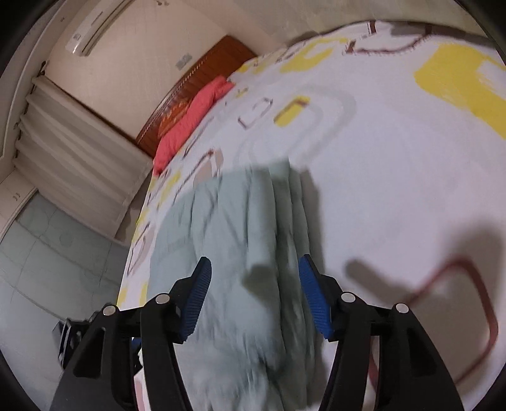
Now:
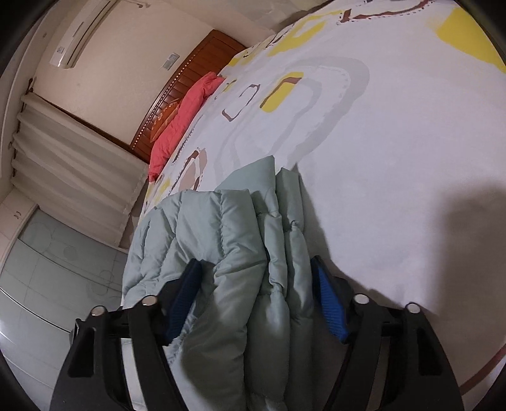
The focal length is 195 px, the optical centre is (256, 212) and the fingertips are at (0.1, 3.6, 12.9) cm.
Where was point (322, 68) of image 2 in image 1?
[325, 98]
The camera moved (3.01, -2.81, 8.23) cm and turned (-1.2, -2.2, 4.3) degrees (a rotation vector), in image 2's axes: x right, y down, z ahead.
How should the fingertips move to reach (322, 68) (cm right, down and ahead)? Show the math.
Same point in image 1: (325, 98)
Lens distortion: too large to triangulate
Depth ≈ 19.6 cm
Right of the camera ≈ 8.8 cm
Down from the camera ≈ -19.3 cm
From the fingertips = (right, down, depth) - fingertips = (8.8, -19.3, 19.6) - (0.1, 3.6, 12.9) = (8.7, -22.9, 6.7) cm
Between the fingers? no
